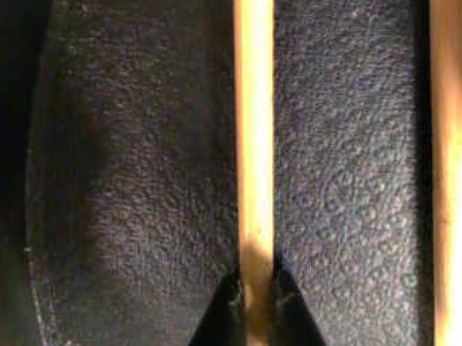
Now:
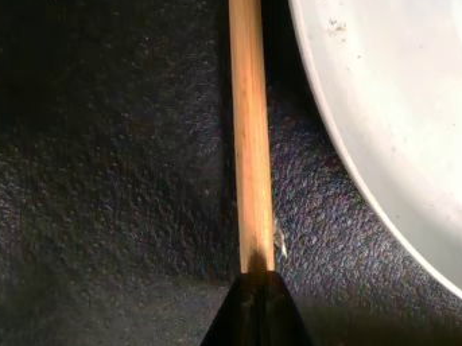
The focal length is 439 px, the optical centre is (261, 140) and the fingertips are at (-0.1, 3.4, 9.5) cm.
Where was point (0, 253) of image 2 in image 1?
[161, 280]
